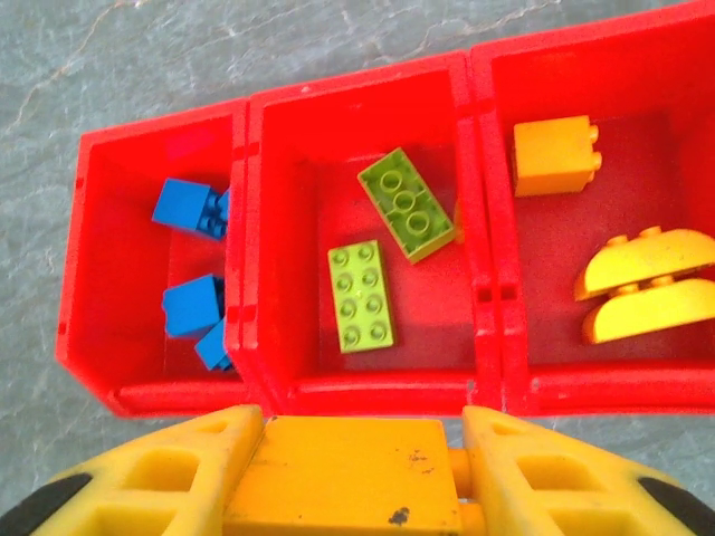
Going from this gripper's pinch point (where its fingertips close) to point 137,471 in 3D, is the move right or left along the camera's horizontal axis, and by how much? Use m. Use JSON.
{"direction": "left", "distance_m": 0.035}

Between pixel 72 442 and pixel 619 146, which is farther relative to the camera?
pixel 72 442

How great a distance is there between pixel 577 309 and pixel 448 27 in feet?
0.700

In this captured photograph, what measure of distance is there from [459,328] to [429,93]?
13.4 centimetres

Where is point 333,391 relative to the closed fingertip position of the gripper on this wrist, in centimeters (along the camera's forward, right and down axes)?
(13.7, -1.5, 3.2)

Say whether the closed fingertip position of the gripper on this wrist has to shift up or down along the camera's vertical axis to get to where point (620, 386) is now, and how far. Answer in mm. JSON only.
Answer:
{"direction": "down", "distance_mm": 20}

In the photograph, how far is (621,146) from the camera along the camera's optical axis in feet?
0.843

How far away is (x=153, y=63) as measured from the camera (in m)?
0.382

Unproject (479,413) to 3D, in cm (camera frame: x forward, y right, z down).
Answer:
(8.6, 2.3, 2.9)

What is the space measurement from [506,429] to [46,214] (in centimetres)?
43.4

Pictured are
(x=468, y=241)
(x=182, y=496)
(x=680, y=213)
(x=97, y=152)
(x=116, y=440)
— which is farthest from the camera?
(x=116, y=440)

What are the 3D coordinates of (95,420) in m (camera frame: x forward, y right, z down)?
(0.323, -0.199, 0.117)

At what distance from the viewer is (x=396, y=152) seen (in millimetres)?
269

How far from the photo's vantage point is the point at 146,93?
37.7 centimetres

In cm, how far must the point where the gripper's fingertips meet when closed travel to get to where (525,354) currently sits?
11.6

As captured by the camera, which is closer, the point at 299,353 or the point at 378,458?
the point at 378,458

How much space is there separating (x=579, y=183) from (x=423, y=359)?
0.135 metres

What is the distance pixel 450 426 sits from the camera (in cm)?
25.3

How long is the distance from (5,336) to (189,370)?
19.0 centimetres

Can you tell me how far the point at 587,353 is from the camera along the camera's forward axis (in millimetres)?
240

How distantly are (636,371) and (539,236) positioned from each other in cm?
9.3

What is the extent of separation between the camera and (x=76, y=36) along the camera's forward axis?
419mm

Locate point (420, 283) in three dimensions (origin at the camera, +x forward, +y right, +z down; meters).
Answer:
(0.273, 0.036, 0.012)

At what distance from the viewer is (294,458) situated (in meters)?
0.077

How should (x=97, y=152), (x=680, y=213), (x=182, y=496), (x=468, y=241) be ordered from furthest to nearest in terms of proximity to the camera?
(x=97, y=152) → (x=680, y=213) → (x=468, y=241) → (x=182, y=496)

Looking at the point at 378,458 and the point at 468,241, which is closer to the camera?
the point at 378,458

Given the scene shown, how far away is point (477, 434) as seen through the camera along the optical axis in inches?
3.02
